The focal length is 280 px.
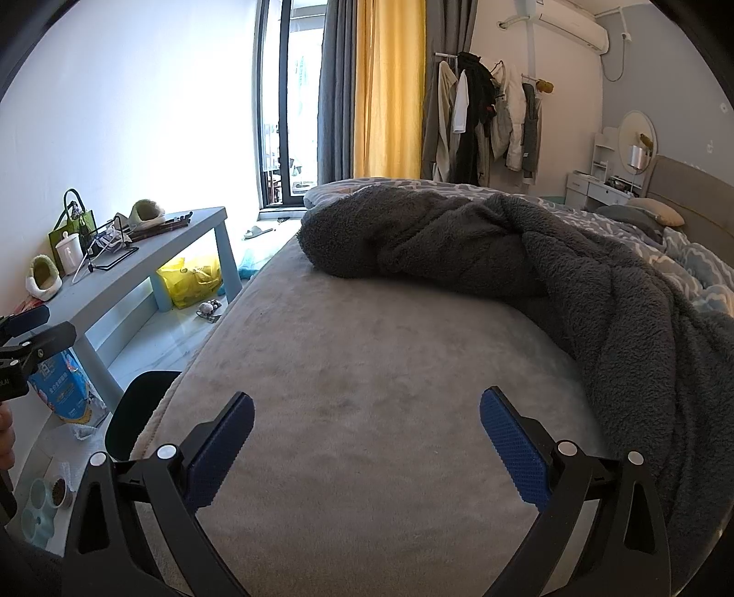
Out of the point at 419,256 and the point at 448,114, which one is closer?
the point at 419,256

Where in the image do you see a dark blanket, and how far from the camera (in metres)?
(504, 248), 0.390 metres

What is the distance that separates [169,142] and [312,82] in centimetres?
135.0

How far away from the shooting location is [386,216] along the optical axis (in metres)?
0.40

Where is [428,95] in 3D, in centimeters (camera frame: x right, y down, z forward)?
(39.5, -137.3, 139.0)

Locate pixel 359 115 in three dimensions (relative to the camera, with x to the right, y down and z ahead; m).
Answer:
(-0.047, -1.325, 1.583)

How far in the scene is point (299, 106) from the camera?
6.075ft

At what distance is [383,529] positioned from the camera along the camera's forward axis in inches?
5.73

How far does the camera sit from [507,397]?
25.3 centimetres

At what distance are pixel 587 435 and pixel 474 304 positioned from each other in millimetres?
255

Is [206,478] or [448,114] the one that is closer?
[206,478]

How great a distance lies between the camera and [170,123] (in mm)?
970

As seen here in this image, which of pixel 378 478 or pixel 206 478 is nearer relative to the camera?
pixel 206 478

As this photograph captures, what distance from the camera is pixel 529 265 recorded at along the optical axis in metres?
0.37

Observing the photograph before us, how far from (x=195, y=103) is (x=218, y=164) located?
1.645 feet

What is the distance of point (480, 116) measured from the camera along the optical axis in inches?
54.34

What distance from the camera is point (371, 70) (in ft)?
4.57

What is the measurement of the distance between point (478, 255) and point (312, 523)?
38.8 cm

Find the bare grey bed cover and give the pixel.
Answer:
(367, 367)
